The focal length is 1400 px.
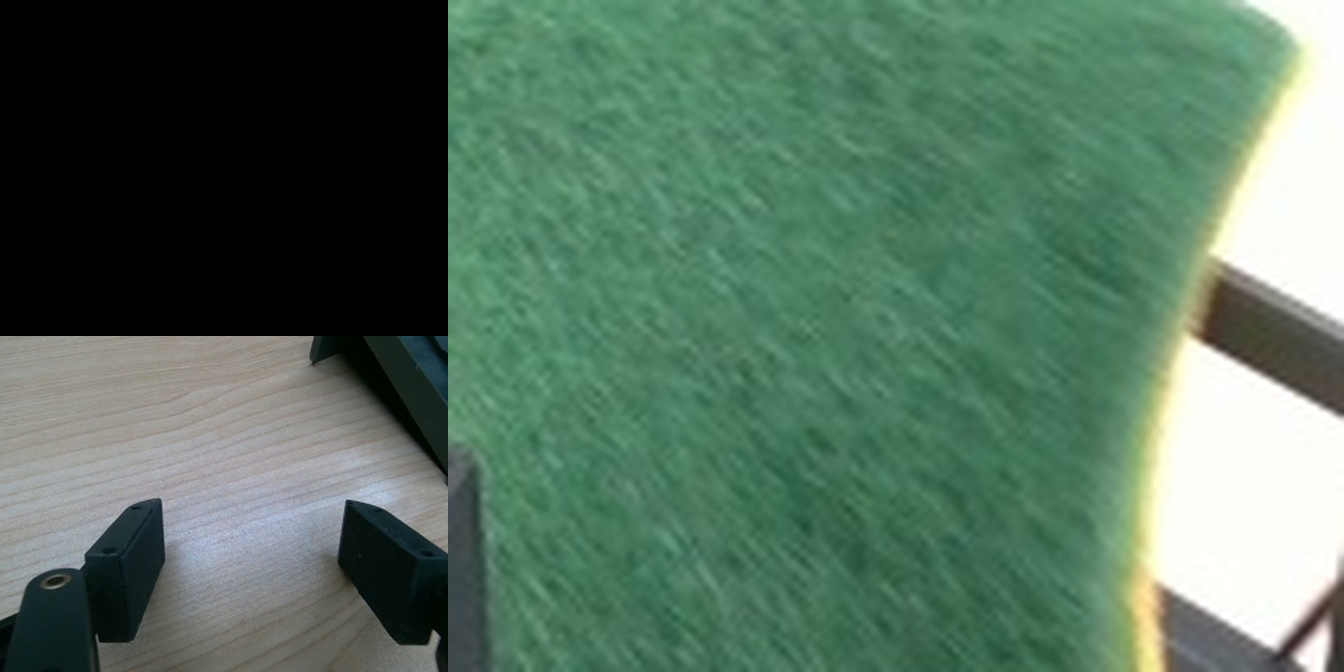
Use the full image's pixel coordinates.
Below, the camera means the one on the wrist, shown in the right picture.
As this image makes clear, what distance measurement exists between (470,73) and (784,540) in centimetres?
4.7

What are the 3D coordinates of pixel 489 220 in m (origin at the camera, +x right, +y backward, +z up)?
(-0.035, -0.118, 0.010)

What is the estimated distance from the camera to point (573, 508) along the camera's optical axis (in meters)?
0.117

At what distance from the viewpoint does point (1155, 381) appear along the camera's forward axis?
4.30 inches

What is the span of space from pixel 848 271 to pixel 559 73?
29 mm

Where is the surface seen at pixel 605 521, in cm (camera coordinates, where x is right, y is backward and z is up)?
(-2.5, -11.6, -1.6)

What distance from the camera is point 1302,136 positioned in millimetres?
268

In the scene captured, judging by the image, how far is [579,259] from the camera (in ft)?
0.377

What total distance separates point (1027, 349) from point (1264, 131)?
2.6 cm

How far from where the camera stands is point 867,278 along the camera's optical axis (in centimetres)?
11.0

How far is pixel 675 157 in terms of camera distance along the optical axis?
0.370 ft

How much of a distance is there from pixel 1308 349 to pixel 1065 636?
3.0 cm

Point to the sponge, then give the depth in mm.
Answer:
(822, 470), 111 mm

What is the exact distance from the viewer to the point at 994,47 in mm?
110

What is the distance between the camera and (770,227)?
11.1 cm
